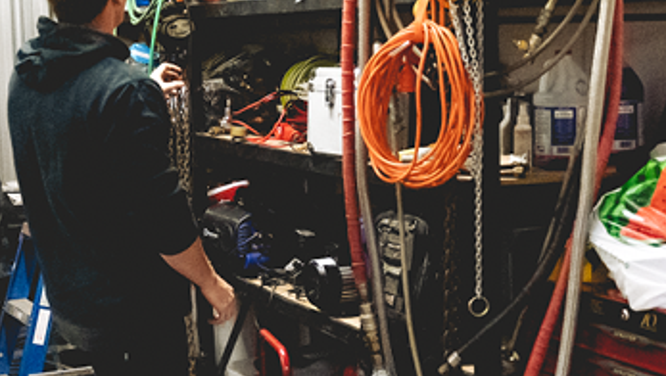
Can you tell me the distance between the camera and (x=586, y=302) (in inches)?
100

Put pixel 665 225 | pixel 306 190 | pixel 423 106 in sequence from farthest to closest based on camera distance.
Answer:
pixel 306 190 → pixel 423 106 → pixel 665 225

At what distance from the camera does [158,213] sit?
239 centimetres

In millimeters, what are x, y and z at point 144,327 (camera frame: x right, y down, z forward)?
(-473, 351, 2517)

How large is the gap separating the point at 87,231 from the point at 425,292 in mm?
948

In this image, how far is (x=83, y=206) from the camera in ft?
8.03

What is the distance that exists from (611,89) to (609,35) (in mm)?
174

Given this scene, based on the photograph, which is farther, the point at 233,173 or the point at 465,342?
the point at 233,173

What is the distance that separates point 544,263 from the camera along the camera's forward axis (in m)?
2.53

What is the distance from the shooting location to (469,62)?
8.25ft

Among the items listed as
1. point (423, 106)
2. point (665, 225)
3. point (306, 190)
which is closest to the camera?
point (665, 225)

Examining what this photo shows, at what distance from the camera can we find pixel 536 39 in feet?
8.24

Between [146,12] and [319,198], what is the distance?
1.02 metres

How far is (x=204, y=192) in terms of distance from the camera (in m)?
3.98

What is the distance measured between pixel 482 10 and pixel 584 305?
29.9 inches

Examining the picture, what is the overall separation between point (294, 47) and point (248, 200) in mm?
811

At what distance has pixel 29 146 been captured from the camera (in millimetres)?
2554

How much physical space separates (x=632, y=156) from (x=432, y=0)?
2.71 feet

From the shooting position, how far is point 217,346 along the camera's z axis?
4173 mm

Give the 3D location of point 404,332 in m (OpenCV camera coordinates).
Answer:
(0.20, 0.41, 2.92)

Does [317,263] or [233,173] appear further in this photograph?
[233,173]

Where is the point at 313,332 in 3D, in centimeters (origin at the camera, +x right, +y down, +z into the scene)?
(-8, 58, 407)

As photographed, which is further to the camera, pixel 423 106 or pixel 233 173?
pixel 233 173
